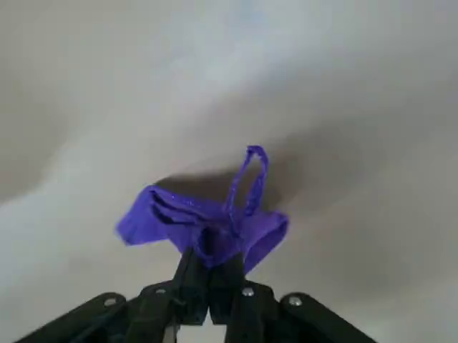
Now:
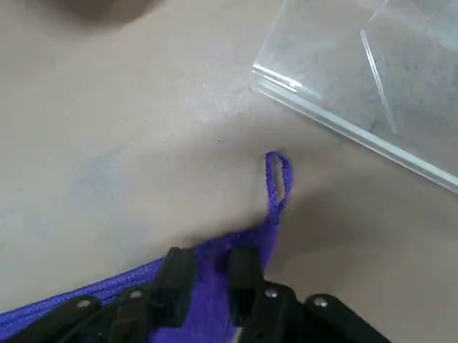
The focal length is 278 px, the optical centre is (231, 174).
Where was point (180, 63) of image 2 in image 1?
out of view
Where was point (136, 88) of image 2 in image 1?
out of view
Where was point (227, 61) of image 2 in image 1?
out of view
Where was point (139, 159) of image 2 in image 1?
out of view
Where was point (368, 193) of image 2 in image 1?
out of view
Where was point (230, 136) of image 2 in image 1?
out of view
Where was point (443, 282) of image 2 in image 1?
out of view
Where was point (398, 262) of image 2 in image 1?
out of view
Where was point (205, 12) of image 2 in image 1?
out of view
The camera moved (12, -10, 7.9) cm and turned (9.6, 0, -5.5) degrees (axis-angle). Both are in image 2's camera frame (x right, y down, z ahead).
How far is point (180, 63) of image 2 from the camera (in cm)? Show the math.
Same point in image 1: out of view, so can't triangulate
Depth by eye ≈ 17.2 cm
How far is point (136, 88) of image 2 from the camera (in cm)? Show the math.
Same point in image 1: out of view, so can't triangulate
Depth by eye ≈ 17.8 cm
